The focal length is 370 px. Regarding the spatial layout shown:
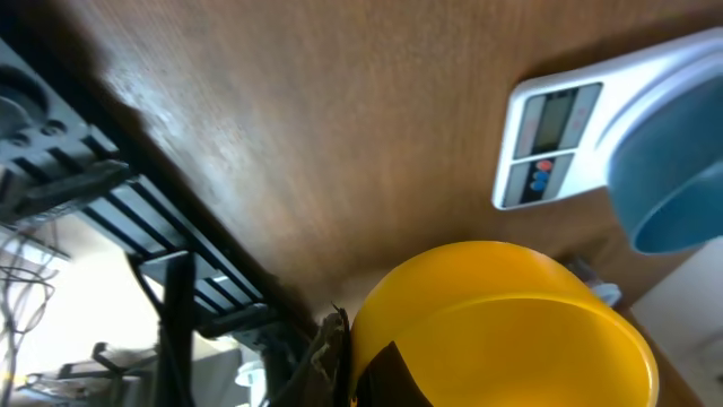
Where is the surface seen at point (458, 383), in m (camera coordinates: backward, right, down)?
(-0.107, 0.028, 0.052)

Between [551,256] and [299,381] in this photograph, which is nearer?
[299,381]

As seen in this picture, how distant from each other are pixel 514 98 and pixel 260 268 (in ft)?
0.947

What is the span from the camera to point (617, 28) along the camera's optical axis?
0.832ft

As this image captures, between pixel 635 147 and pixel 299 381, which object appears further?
pixel 635 147

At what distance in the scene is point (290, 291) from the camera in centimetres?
44.2

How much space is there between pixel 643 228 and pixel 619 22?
0.613 feet

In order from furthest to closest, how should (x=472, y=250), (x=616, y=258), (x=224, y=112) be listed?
1. (x=616, y=258)
2. (x=224, y=112)
3. (x=472, y=250)

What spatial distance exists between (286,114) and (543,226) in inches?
14.55

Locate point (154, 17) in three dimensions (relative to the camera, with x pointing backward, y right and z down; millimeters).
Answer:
(-183, -105, -94)

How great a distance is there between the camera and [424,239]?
417 millimetres

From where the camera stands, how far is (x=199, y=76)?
0.211 m

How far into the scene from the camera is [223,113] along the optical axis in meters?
0.234

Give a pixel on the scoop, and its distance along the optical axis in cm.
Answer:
(510, 328), 10.2 cm

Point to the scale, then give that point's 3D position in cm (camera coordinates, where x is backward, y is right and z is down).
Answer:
(547, 135), at (-29.8, 15.1, -5.6)

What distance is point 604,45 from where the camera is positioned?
0.862ft

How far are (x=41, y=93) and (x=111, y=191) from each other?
3.13 inches

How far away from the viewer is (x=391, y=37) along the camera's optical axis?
22.1 centimetres

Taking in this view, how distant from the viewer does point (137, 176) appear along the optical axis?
0.227m
